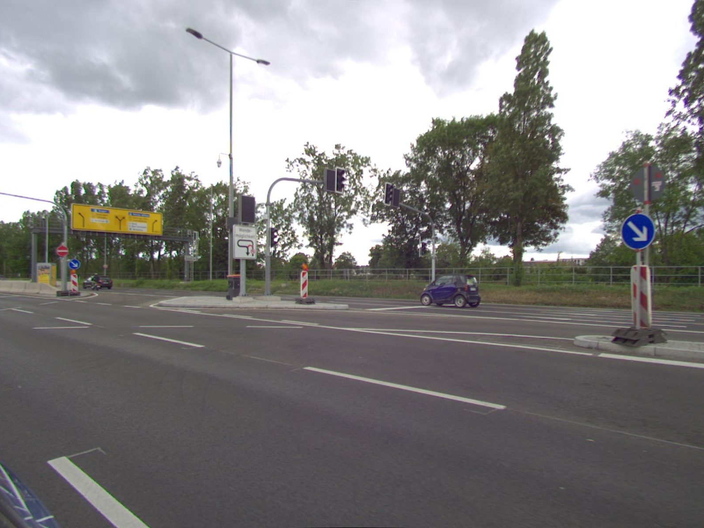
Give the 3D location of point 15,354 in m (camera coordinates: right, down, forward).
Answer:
(-6.17, 1.61, 8.13)

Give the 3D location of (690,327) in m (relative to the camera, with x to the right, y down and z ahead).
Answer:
(9.37, 1.71, 12.06)

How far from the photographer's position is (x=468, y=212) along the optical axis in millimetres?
37224

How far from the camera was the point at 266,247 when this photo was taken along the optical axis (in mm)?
19741

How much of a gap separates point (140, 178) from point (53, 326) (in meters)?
67.4

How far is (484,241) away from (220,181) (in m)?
36.4

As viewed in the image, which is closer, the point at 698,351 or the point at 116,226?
the point at 698,351

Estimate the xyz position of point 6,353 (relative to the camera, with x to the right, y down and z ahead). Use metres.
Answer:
(-6.46, 1.62, 8.30)

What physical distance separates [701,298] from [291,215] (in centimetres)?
4167

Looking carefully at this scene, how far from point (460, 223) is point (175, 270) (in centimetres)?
5015

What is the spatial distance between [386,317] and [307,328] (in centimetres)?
370

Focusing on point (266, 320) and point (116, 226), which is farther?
point (116, 226)

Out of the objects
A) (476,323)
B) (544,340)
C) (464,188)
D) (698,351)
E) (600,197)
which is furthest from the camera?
(464,188)

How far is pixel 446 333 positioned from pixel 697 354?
4.41 metres

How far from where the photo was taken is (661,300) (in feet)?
68.5

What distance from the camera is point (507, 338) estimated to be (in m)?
8.84

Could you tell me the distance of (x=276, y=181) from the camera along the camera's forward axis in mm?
20272

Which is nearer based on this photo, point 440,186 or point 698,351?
point 698,351

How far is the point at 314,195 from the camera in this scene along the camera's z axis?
50.2 m

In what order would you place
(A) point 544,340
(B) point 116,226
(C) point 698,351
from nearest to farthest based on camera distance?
(C) point 698,351 < (A) point 544,340 < (B) point 116,226

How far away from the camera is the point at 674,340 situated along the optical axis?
23.6 feet

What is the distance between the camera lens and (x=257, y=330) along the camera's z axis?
1089 centimetres

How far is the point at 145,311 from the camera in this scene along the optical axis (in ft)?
53.7
